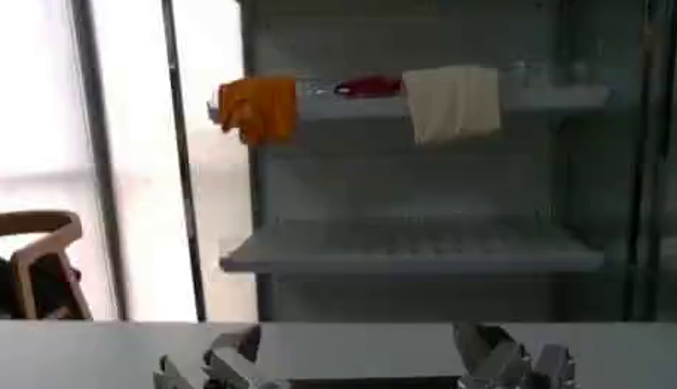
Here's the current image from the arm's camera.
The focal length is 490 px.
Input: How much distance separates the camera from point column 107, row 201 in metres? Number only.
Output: 1.95
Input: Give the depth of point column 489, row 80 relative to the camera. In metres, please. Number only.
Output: 1.09
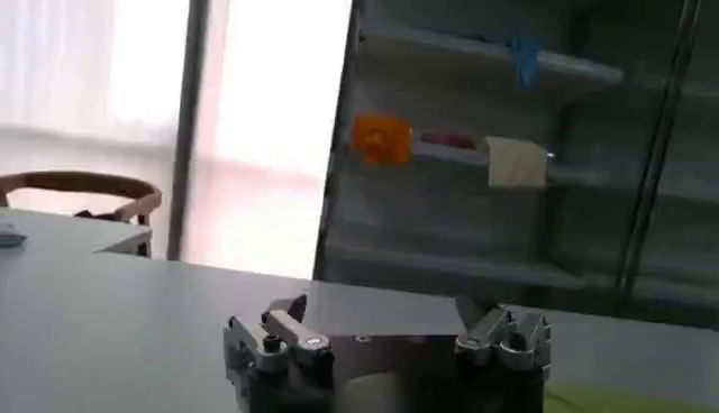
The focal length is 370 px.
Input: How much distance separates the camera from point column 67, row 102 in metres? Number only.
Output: 1.71
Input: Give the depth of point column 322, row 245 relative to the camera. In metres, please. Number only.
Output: 1.09
